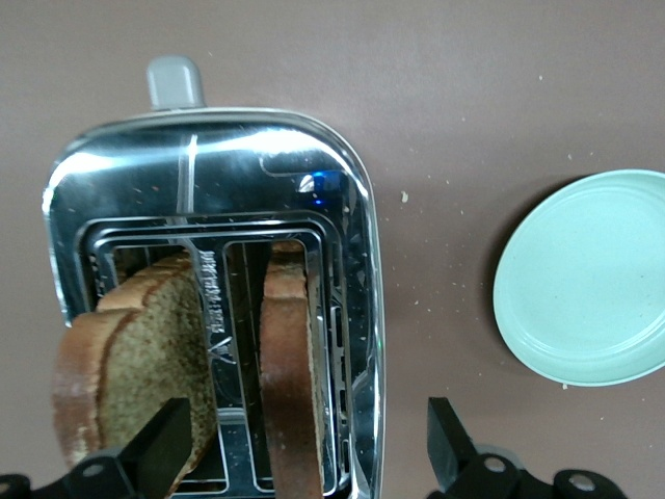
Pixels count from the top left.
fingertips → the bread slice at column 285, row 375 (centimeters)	2.4
